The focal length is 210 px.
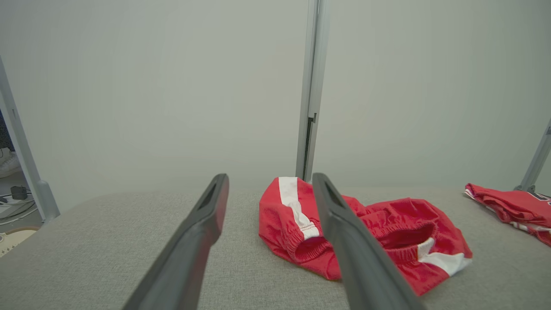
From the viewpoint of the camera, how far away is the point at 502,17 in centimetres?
64.7

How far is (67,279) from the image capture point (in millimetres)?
246

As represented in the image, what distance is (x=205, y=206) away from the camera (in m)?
0.084

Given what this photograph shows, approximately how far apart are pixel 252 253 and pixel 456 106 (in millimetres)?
907

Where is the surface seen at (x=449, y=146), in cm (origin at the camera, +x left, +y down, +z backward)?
(-68.7, -7.4, -81.4)

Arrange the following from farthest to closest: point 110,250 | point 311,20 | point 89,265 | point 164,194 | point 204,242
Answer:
point 311,20 → point 164,194 → point 110,250 → point 89,265 → point 204,242

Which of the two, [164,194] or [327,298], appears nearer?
[327,298]

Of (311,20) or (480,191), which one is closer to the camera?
(480,191)

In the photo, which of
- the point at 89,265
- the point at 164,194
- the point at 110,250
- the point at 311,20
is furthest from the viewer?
the point at 311,20

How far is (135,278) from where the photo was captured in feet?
0.822

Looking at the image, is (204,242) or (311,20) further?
(311,20)

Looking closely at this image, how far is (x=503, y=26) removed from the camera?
659 millimetres

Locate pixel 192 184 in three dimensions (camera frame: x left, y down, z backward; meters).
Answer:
(0.324, 0.076, -0.823)

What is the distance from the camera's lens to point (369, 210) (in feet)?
1.088

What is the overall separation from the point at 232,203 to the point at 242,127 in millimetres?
398

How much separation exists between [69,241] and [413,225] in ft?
1.639

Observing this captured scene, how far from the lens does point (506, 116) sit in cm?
77.7

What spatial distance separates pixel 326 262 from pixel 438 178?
34.40 inches

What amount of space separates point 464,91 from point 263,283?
0.948 metres

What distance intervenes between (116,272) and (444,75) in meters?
1.018

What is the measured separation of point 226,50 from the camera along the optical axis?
0.663m

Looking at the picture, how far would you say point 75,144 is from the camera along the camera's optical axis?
727 mm

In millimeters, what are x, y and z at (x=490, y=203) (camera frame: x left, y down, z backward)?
(-444, 78, -415)
